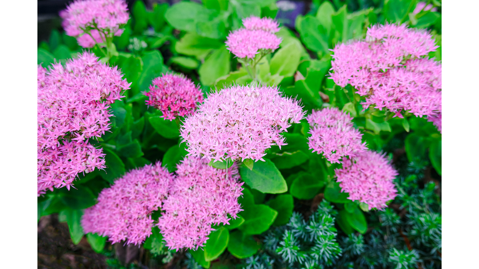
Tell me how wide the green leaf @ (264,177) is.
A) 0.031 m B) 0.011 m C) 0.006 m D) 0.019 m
A
